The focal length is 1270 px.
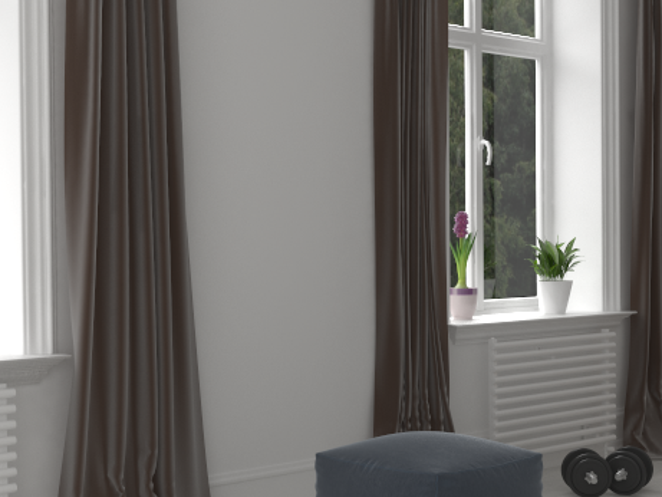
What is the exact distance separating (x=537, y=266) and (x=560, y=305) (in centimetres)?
21

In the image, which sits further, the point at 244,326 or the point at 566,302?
the point at 566,302

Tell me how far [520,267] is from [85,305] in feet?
9.48

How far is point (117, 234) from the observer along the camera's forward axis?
3970 millimetres

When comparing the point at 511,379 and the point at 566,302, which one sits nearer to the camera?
the point at 511,379

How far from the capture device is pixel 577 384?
19.5 feet

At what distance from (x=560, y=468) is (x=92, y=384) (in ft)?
8.37

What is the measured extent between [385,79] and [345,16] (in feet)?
0.95

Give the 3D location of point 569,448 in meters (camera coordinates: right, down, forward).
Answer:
(1.06, 0.89, 5.73)

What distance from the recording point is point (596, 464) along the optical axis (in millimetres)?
5062

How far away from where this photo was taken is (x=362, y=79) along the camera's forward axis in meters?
4.97

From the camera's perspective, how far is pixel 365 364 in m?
4.97

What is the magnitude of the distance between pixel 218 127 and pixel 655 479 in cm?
248

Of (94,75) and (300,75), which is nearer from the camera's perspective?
(94,75)

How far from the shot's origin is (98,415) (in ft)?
13.1

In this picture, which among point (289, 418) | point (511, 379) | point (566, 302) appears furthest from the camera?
point (566, 302)

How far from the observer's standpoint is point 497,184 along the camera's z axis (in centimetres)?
612

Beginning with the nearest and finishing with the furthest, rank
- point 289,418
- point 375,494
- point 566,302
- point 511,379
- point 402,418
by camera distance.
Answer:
point 375,494, point 289,418, point 402,418, point 511,379, point 566,302

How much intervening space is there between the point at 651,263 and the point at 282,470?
2435 mm

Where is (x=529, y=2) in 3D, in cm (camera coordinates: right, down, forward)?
(96, -120, 629)

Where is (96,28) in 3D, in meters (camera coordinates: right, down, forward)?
(-0.73, -0.68, 3.93)

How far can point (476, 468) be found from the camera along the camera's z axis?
3729 millimetres

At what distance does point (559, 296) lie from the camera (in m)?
5.98
